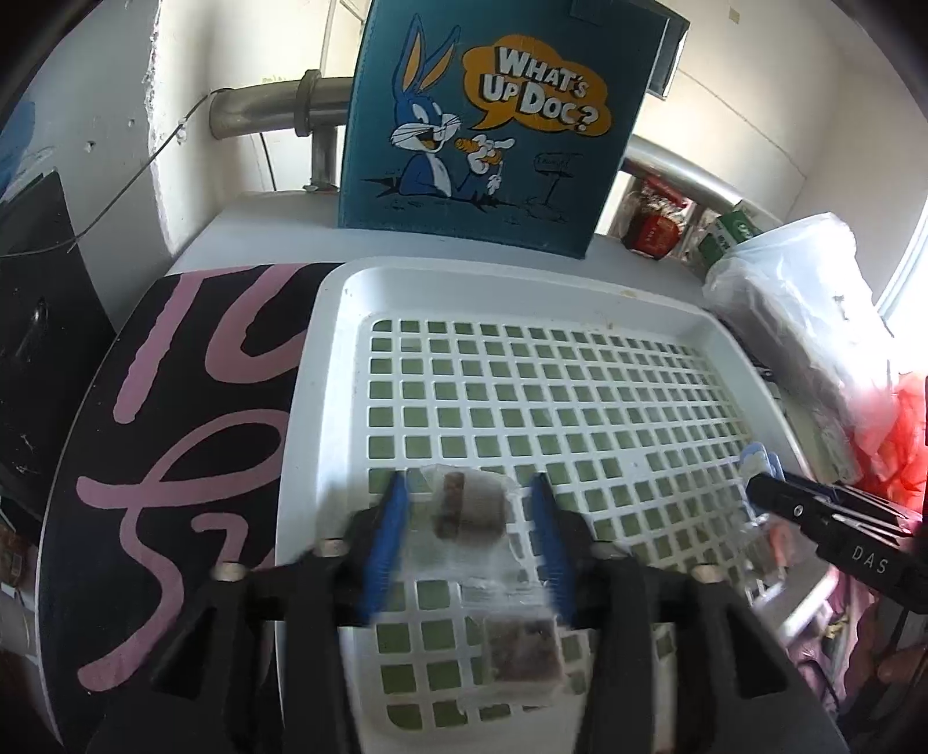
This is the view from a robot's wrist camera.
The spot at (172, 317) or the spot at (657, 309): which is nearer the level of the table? spot at (172, 317)
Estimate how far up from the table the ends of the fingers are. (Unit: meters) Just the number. 0.024
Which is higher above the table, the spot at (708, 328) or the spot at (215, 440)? spot at (708, 328)
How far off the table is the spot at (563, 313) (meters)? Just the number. 0.018
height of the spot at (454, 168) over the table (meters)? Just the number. 0.062
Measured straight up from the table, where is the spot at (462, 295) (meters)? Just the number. 0.022
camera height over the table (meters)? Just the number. 0.143
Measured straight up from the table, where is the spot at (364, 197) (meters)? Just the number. 0.028
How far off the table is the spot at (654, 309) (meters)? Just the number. 0.032
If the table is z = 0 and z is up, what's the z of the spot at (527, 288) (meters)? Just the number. 0.031
